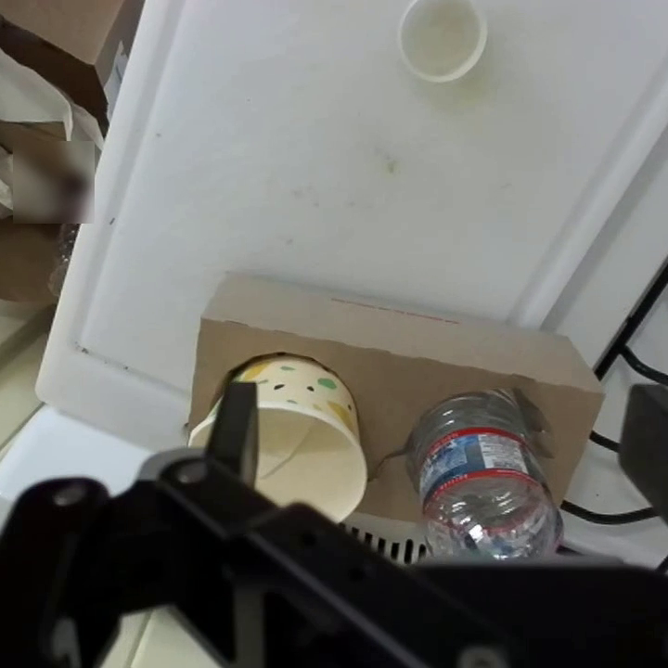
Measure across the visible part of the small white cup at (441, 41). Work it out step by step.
Real size ≈ 4.5 cm
Edges: (399, 41), (486, 41)
Size in pixels = 486 − 399 = 87 px
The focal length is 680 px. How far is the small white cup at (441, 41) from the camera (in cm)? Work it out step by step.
Distance = focal length × real size ÷ size in pixels = 680 × 4.5 ÷ 87 = 35.2 cm
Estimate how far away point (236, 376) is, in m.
0.366
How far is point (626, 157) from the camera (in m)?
0.380
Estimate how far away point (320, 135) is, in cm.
38.5
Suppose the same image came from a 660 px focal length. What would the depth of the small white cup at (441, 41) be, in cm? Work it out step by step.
Distance = focal length × real size ÷ size in pixels = 660 × 4.5 ÷ 87 = 34.1 cm
